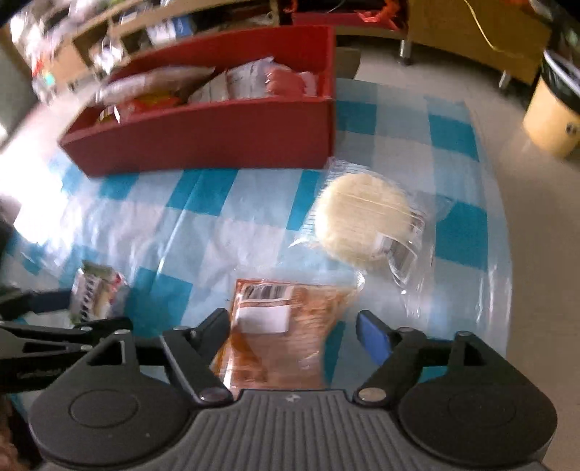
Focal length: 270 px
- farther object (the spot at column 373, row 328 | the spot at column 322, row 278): the spot at column 322, row 278
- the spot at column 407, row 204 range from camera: 152 millimeters
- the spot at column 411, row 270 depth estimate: 169 millimeters
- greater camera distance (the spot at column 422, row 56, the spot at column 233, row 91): the spot at column 422, row 56
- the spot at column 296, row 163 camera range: 209 millimeters
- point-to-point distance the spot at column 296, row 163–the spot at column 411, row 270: 121 millimeters
